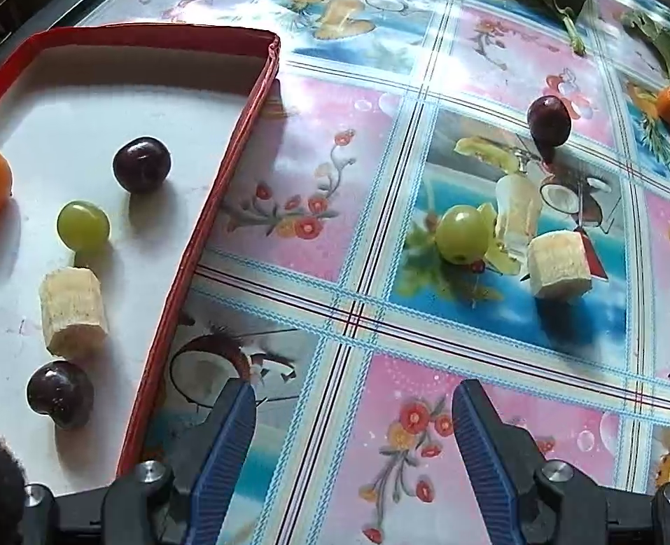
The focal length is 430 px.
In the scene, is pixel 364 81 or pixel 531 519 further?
pixel 364 81

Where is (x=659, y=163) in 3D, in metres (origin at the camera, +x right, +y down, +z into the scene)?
(0.231, -0.079, 0.237)

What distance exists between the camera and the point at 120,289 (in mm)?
173

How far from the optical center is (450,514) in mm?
142

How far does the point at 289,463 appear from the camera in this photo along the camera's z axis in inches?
5.87

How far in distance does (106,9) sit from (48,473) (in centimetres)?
35.4

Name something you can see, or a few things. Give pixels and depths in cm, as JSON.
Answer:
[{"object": "tablecloth", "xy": [428, 502], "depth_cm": 14.4}, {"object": "red tray", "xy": [190, 251], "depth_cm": 15.2}, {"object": "green grape", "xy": [463, 234], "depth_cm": 17.7}]

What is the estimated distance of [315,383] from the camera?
164mm

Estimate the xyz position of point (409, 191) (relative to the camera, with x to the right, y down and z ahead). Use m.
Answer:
(0.037, -0.040, 0.207)

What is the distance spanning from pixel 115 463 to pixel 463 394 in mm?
131

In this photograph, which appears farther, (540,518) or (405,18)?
(405,18)

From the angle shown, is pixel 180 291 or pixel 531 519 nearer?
pixel 531 519

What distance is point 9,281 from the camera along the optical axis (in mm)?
170

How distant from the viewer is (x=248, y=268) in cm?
18.4

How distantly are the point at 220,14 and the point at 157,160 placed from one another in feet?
0.56

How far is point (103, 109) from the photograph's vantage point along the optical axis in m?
0.22

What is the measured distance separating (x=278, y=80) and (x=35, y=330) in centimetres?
19.1

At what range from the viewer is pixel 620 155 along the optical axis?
0.23 m
